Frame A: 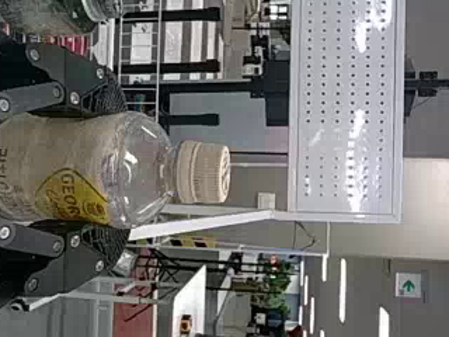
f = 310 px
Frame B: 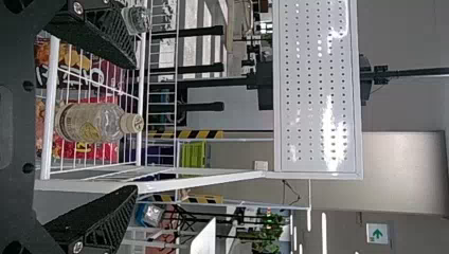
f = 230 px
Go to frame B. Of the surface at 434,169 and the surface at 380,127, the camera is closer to the surface at 434,169.
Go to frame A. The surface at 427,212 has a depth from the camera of 2.0 m.
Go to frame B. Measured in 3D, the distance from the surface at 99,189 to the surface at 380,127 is 2.8 m.
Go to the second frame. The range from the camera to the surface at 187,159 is 2.0 m.
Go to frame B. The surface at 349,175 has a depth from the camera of 0.5 m.
